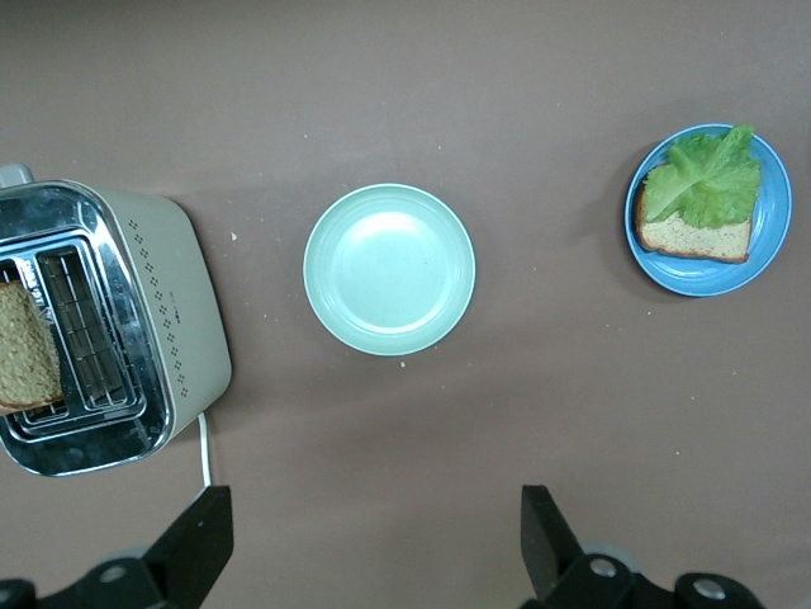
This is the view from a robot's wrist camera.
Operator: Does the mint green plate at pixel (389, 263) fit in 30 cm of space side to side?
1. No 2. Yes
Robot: 2
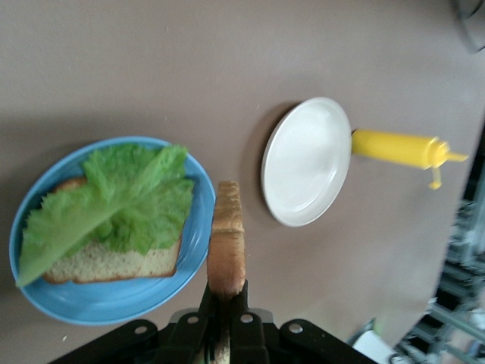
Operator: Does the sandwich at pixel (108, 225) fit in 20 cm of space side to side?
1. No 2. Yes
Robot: 2
